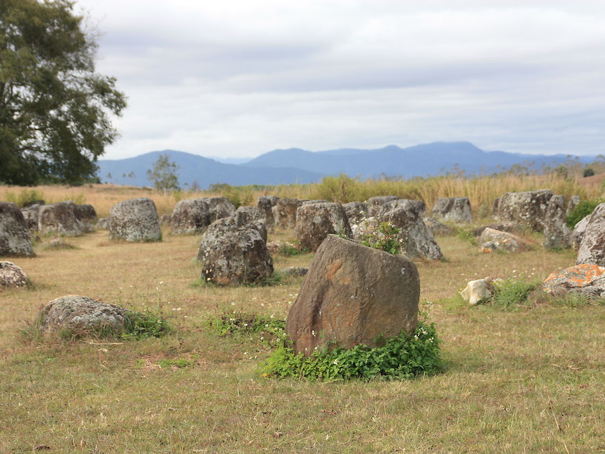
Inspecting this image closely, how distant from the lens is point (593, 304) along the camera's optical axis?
838 cm

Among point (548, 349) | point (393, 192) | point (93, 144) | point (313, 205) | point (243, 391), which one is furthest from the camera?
point (93, 144)

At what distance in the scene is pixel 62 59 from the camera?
30322mm

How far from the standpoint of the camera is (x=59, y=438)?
438 cm

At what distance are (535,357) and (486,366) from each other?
621mm

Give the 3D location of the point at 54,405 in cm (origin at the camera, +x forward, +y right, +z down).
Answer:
(513, -203, 146)

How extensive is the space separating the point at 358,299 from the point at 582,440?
2087 millimetres

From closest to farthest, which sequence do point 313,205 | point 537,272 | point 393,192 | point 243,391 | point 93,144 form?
point 243,391, point 537,272, point 313,205, point 393,192, point 93,144

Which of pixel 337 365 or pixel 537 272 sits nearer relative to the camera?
pixel 337 365

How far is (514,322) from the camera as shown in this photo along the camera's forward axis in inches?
308

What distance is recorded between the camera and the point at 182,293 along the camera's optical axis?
1036cm

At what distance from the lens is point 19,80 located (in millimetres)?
27442

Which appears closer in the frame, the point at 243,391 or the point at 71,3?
the point at 243,391

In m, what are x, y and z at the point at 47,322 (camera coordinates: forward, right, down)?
(7.33, -2.98, 1.12)

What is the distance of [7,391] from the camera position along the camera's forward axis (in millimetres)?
5524

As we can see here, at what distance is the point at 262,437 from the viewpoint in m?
4.31

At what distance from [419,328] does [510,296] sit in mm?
3448

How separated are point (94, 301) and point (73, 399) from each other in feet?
8.27

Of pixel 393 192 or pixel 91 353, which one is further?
pixel 393 192

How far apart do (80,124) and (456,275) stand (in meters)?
23.7

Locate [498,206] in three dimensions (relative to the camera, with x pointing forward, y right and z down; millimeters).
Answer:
(21462, 6672, -695)

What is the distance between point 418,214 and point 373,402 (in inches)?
382

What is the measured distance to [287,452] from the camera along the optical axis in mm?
4070
